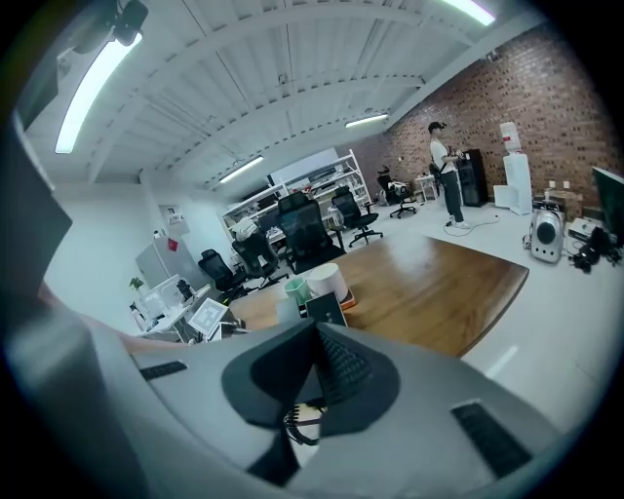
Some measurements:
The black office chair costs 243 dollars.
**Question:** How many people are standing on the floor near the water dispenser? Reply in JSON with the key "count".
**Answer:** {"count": 1}

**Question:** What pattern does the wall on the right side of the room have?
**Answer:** A brick pattern

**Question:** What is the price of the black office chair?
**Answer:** 243 dollars

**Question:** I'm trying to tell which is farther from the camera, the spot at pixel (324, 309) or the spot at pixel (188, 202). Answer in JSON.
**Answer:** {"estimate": "spot at pixel (188, 202)"}

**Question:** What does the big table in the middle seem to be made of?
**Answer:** The table seems to be made of brown polished wood.

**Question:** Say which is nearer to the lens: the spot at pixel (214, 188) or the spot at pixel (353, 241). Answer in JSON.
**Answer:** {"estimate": "spot at pixel (353, 241)"}

